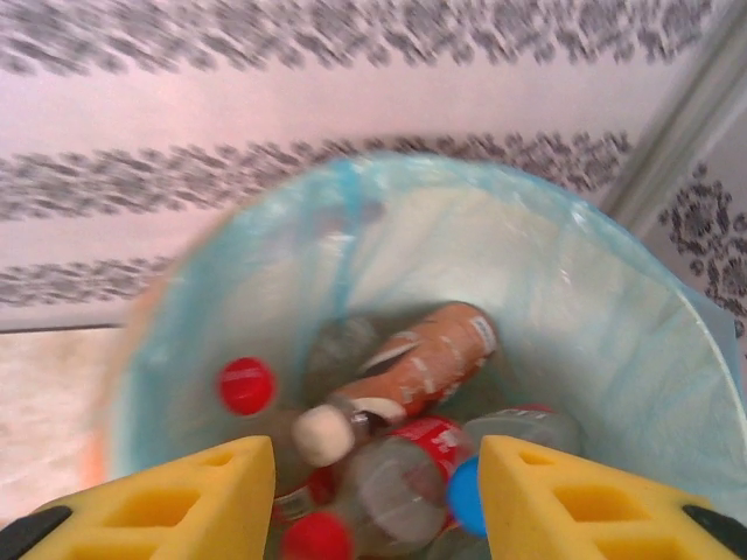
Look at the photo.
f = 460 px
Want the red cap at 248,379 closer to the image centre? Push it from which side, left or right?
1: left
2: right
1: left
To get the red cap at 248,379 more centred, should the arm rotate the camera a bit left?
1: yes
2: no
1: yes
